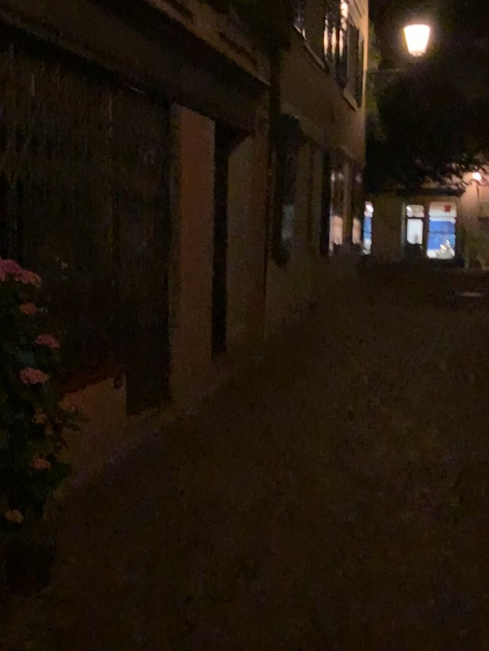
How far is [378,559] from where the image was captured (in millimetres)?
3753

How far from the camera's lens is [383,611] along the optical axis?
3.26m

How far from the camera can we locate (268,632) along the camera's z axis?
312cm

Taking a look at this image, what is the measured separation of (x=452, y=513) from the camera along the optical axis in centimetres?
425

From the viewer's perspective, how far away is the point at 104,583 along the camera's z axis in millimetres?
3456

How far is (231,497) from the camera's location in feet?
14.7

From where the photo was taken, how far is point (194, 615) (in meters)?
3.23

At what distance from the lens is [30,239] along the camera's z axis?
14.2ft

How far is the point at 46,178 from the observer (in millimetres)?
4475
